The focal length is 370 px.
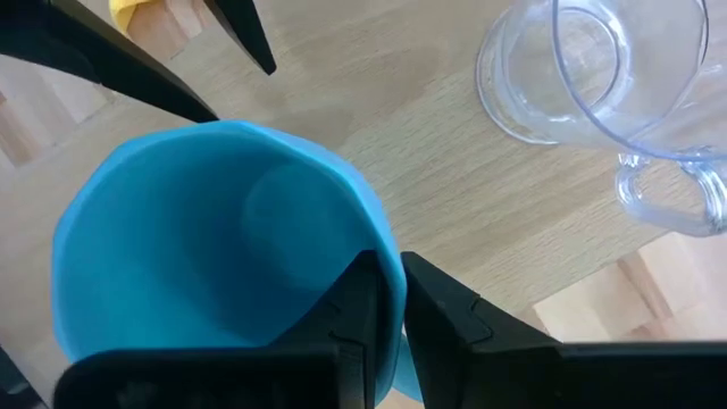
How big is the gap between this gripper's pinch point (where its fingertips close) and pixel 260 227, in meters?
0.07

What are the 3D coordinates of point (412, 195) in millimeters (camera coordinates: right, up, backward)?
(25, 4, -180)

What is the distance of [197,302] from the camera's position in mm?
130

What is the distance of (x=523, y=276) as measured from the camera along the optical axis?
183 mm

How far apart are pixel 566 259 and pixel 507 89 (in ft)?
0.29

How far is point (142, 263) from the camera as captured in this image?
0.11m

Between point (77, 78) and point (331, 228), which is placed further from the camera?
point (77, 78)

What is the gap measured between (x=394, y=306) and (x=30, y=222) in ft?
0.71

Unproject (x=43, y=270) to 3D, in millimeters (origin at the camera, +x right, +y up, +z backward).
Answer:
(-174, -37, -200)

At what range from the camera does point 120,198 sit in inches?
3.85

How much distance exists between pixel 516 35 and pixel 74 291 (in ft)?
0.61

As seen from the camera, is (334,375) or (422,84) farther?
(422,84)

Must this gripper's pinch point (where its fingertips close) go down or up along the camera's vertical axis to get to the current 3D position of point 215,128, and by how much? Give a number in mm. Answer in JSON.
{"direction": "up", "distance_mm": 36}

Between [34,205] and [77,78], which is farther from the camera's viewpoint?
[77,78]

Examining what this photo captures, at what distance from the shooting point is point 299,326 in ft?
0.21

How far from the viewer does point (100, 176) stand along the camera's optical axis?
0.09 metres

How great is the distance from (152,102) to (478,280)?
0.516 ft

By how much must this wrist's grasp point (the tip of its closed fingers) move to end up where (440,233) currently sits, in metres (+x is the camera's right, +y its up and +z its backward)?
(0.028, 0.004, -0.073)

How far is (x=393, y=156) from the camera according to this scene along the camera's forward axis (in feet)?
0.58

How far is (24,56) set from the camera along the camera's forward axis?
8.3 centimetres

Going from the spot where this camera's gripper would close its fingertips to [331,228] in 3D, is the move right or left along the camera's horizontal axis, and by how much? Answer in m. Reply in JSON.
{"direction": "left", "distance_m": 0.024}

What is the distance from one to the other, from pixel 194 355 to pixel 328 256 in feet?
0.41

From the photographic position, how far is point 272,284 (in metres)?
0.16

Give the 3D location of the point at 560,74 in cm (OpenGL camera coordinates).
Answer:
(9.0, 5.8, -16.6)

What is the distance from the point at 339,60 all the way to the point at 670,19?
14.6cm

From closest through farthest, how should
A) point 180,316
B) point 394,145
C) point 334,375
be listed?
point 334,375, point 180,316, point 394,145

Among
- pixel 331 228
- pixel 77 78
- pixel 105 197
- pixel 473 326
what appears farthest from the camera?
pixel 77 78
